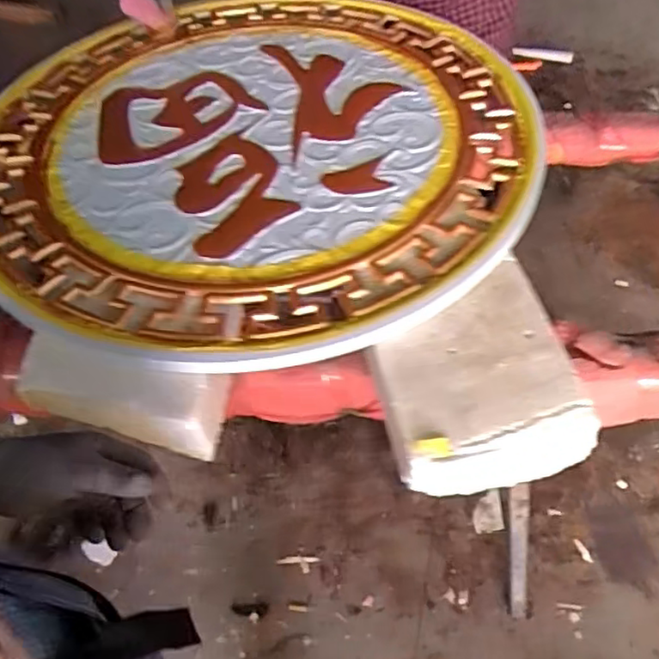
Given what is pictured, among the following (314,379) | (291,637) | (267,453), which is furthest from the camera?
(267,453)

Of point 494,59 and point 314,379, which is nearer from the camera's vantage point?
point 314,379

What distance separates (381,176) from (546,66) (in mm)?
2062

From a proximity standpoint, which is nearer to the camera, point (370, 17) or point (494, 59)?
point (494, 59)

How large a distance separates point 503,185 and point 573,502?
87.8 centimetres

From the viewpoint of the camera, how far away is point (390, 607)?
4.339ft

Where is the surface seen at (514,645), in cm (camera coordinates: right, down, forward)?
(37.8, 64.6, 125.0)

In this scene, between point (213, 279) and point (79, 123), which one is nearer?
point (213, 279)

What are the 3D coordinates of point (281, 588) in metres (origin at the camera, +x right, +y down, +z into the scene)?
(-0.103, 0.563, 1.367)

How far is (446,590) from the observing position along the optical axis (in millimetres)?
1323

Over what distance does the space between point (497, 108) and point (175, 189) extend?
0.485 meters

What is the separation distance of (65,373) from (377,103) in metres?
0.584

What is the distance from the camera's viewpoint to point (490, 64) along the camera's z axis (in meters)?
0.965

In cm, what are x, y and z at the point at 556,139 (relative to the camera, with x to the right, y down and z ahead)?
(39.5, -33.0, 107.1)

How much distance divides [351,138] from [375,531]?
0.903 meters

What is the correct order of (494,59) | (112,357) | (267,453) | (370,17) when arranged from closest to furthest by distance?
(112,357) → (494,59) → (370,17) → (267,453)

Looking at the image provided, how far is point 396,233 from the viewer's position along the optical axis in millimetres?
783

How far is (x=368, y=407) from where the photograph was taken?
833 mm

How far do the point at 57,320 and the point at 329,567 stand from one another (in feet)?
2.950

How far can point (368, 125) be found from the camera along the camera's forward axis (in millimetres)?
909

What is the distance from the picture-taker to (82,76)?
3.445 ft

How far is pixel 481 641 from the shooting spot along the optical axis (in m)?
1.260

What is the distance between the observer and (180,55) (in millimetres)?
1066
